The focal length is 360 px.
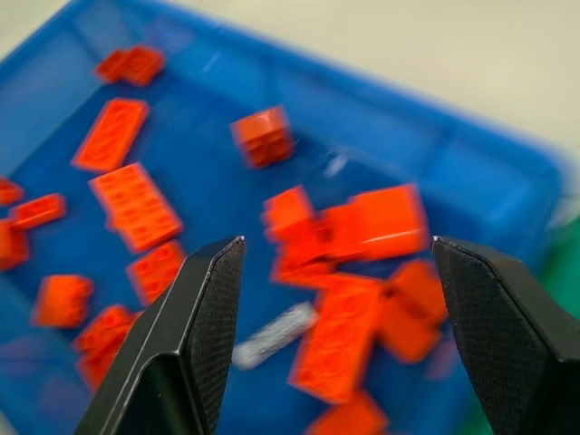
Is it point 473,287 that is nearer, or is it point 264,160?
point 473,287

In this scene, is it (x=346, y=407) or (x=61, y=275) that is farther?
(x=61, y=275)

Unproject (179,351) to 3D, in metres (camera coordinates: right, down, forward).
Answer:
(-0.017, 0.022, 0.057)

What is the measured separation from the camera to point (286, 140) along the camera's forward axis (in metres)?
0.23

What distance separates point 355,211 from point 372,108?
0.210 ft

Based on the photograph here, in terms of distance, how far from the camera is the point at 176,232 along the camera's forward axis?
229 mm

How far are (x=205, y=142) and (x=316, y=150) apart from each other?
80 millimetres

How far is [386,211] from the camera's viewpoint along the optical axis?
19.3 cm

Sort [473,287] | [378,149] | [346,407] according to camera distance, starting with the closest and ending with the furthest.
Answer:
[473,287]
[346,407]
[378,149]

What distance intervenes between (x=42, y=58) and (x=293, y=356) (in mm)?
279

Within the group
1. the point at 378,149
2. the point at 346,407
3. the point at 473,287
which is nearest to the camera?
the point at 473,287

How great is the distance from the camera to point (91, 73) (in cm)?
29.0

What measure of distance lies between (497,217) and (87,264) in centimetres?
24.5

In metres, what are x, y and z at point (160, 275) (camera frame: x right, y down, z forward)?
(-0.075, 0.035, 0.214)

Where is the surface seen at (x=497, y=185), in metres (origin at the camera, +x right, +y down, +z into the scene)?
(0.113, -0.017, 0.189)

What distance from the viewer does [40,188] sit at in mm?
262

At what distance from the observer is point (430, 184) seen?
0.21 metres

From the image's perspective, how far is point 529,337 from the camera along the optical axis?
0.06 metres

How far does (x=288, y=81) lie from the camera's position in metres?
0.24

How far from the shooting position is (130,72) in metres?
0.28

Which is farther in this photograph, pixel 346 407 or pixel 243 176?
pixel 243 176

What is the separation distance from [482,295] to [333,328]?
4.26 inches

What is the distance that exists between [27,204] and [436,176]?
10.73 inches
